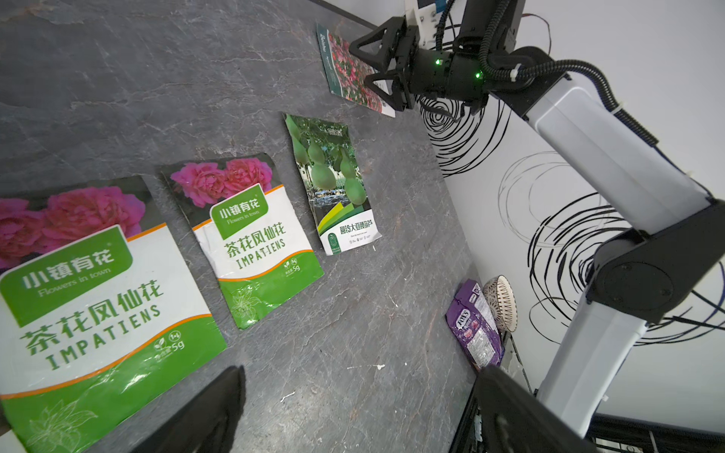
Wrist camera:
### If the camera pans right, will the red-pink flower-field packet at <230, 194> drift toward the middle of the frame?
No

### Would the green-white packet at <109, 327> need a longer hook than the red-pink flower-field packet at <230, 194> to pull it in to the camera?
No

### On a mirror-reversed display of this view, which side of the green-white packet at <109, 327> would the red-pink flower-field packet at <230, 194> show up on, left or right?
Left

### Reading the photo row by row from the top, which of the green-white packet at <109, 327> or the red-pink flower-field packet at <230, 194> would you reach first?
The red-pink flower-field packet

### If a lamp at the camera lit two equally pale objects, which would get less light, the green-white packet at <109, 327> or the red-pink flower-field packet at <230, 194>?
The red-pink flower-field packet

